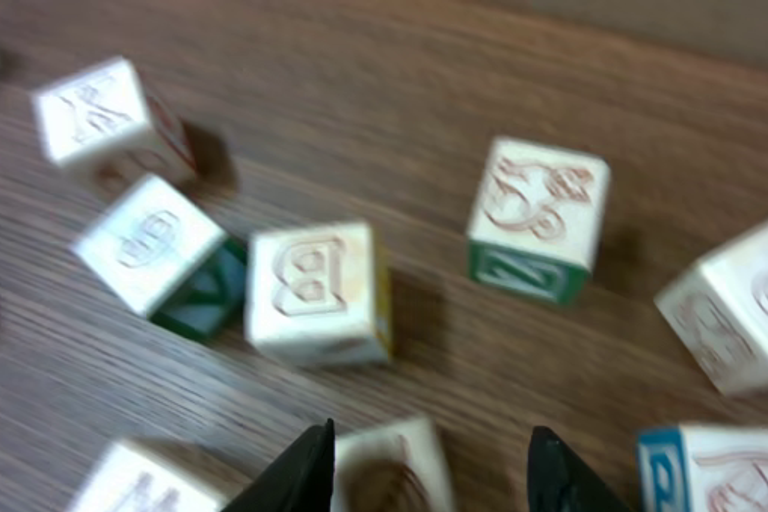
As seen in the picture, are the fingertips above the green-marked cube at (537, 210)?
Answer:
No.
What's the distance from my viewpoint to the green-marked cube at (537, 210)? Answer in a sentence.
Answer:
Along the camera's viewing axis, the green-marked cube at (537, 210) is 0.121 metres out.
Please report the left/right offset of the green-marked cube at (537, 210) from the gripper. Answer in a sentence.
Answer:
To line the gripper up with the green-marked cube at (537, 210), it needs to move 0.026 metres to the right.
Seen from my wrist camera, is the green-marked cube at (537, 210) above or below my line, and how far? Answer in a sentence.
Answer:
To line the gripper up with the green-marked cube at (537, 210) in its own frame, it must move 0.034 metres up.
